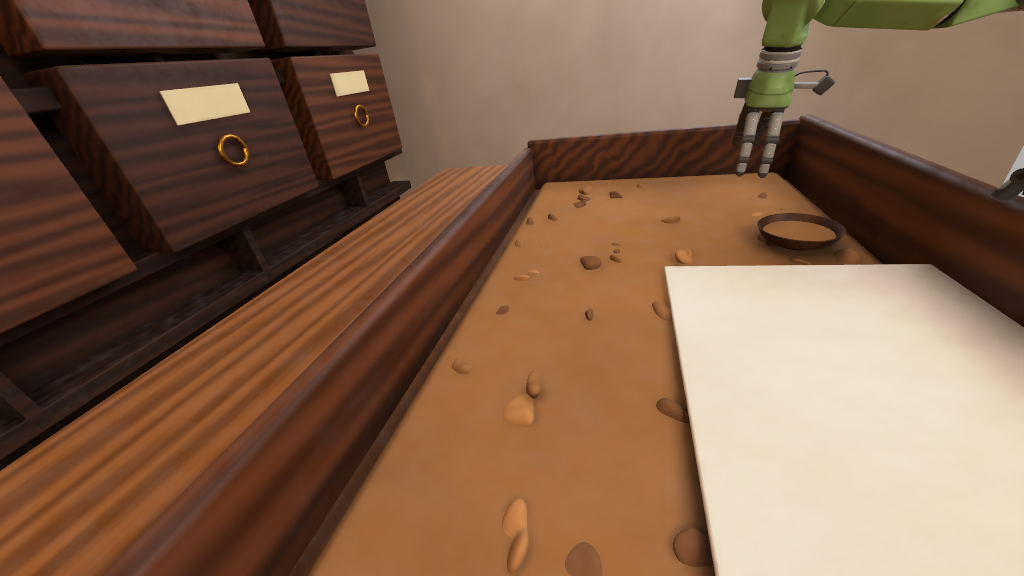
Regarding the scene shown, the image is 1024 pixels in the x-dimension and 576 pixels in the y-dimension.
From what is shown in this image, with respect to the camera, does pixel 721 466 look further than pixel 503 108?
No

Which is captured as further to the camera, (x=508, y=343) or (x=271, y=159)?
(x=271, y=159)

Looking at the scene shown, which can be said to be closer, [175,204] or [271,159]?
[175,204]

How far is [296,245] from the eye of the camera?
1.668m

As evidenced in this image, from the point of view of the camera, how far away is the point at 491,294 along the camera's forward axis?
2.015 feet

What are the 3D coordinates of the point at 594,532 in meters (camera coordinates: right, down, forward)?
(0.064, 0.190, 0.294)

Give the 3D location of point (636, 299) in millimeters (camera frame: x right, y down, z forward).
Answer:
(182, 17, 554)

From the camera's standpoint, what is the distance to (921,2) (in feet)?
1.779

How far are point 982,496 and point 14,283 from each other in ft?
4.978

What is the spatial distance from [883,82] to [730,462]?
258.1cm

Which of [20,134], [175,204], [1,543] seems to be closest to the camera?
[1,543]

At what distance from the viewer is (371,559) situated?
0.973ft

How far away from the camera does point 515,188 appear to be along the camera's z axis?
96.3cm

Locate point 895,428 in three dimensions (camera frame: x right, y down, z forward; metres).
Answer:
(0.321, 0.118, 0.318)

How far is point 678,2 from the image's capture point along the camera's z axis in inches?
75.86

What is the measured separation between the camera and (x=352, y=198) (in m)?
2.039

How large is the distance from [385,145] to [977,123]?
3.009 metres

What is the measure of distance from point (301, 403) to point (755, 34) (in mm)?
2536

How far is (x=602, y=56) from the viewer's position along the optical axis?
2.129 m

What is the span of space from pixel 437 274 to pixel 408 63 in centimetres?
237.7

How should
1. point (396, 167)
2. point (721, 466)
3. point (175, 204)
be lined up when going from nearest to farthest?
point (721, 466)
point (175, 204)
point (396, 167)

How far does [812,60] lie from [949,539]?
2455 mm

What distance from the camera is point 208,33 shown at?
1.181 m
